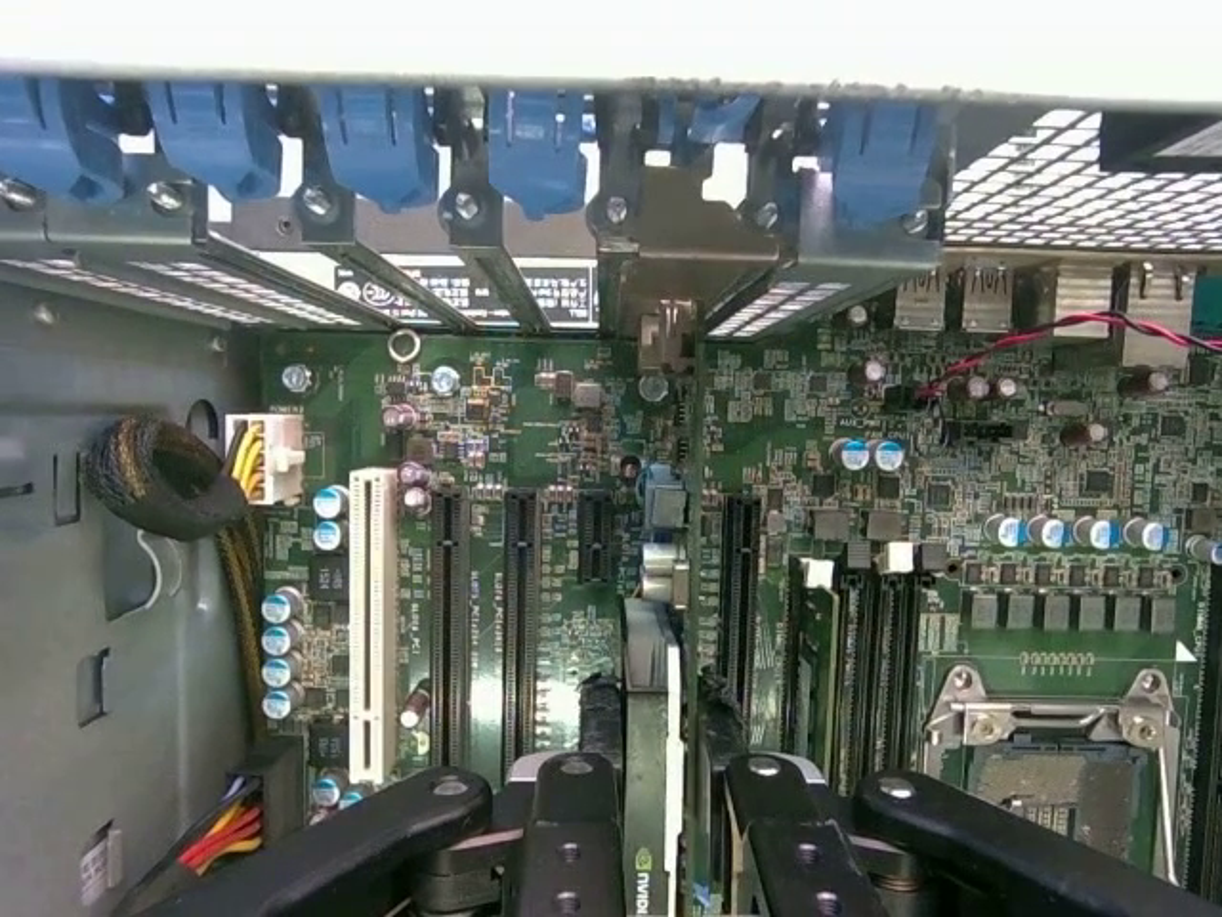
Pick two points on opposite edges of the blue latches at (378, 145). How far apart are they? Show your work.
Physical size ~ 1.2 cm
Edge pixels: (329, 153), (429, 138)
Size in pixels = sqrt((429 - 329)**2 + (153 - 138)**2) = 101 px
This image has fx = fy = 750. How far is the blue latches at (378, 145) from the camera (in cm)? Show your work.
Depth = focal length * physical size / size in pixels = 750 * 1.2 / 101 = 8.9 cm
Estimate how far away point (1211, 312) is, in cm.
20.6
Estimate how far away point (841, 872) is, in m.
0.080
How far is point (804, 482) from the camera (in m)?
0.214
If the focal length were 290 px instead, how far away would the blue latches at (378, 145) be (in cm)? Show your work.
Depth = focal length * physical size / size in pixels = 290 * 1.2 / 101 = 3.4 cm
